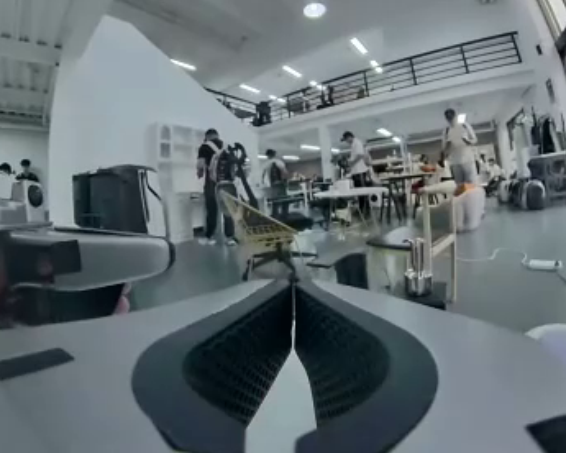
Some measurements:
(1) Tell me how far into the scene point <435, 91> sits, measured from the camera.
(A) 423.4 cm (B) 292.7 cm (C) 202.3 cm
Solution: A
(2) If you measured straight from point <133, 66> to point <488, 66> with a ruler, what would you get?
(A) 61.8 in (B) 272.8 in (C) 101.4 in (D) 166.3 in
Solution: B
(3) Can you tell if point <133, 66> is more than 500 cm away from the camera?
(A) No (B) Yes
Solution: A
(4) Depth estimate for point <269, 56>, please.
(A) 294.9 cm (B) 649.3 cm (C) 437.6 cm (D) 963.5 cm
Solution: B
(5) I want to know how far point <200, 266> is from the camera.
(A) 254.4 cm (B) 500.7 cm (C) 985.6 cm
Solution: A
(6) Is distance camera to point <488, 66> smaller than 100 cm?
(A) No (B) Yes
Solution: A
